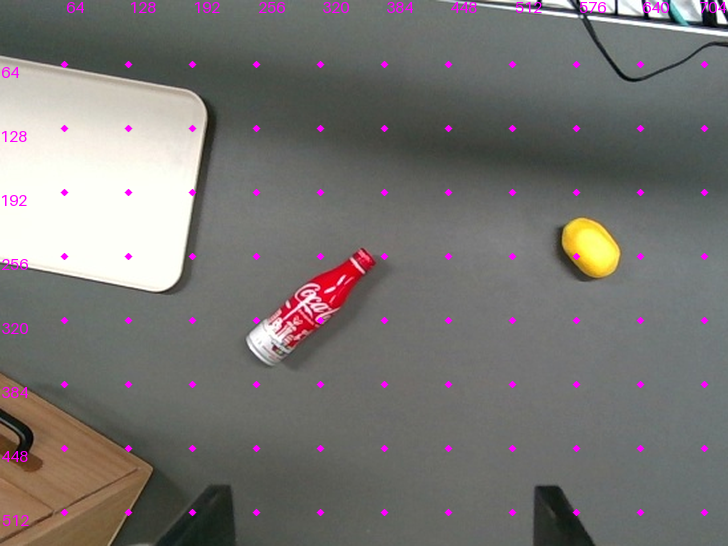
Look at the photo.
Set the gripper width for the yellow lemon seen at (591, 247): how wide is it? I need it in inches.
3.4

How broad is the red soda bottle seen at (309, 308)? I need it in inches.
2.0

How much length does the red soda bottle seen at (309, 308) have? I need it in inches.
7.7

